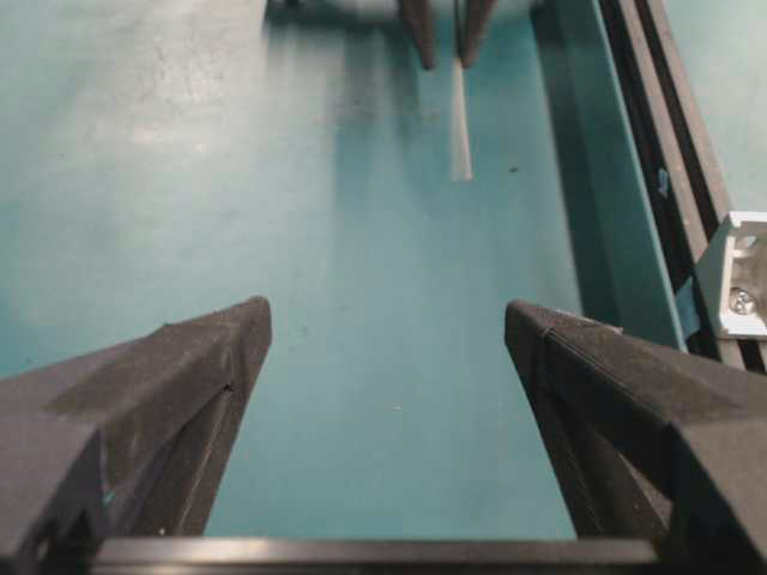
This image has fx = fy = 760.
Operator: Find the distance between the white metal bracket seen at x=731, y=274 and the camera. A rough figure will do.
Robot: 234 millimeters
